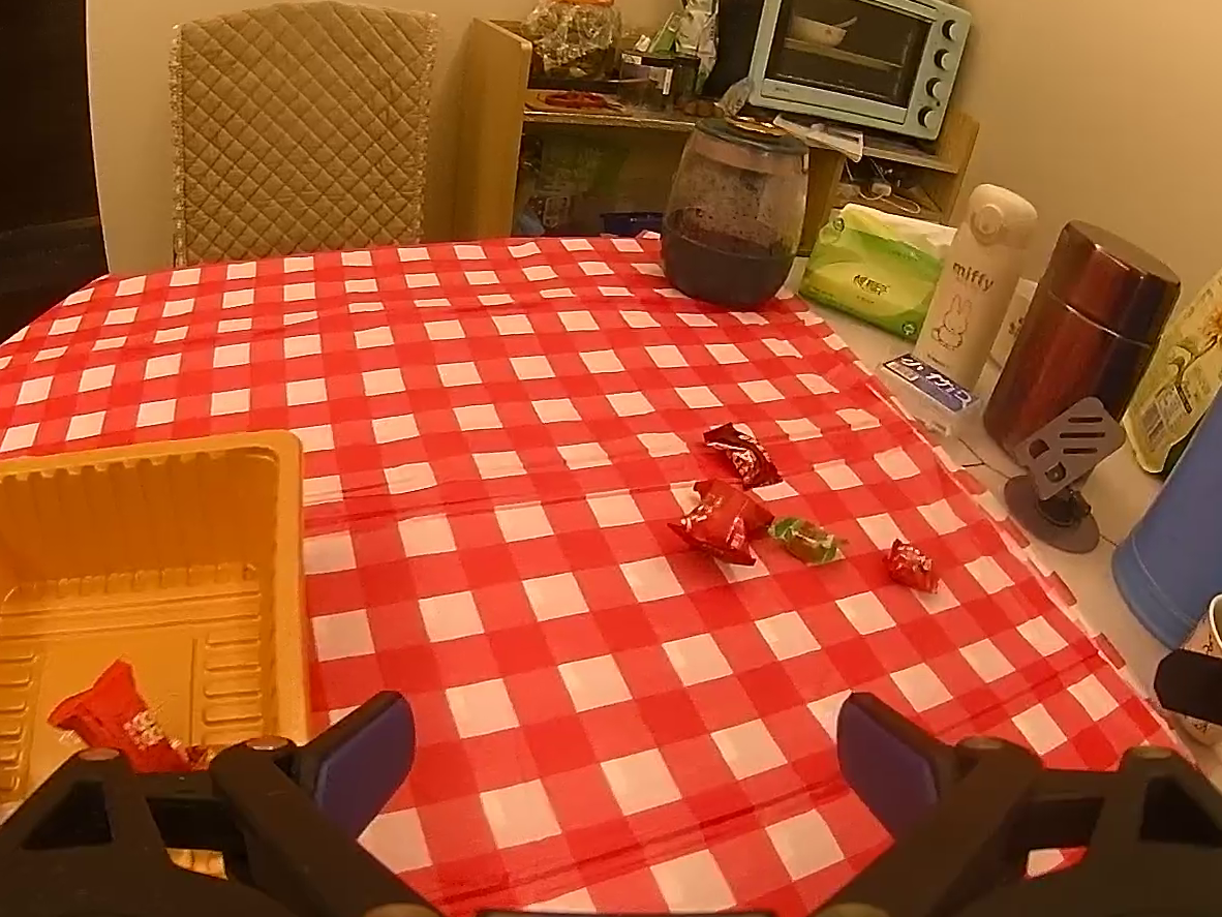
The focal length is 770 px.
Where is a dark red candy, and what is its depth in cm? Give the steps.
Position in the image: (753, 470)
Edge pixels: (717, 426), (767, 485)
Size in pixels = sqrt((767 - 717)^2 + (485 - 426)^2) = 77 px
Actual size: about 5.2 cm
Depth = focal length * actual size / size in pixels = 770 * 5.2 / 77 = 52.0 cm
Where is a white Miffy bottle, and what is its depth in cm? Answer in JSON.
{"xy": [983, 260], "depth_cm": 57.4}
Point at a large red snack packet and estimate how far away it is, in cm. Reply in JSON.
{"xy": [110, 712], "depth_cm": 25.3}
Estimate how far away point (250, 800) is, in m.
0.080
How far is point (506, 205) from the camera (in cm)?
112.8
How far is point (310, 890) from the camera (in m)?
0.064
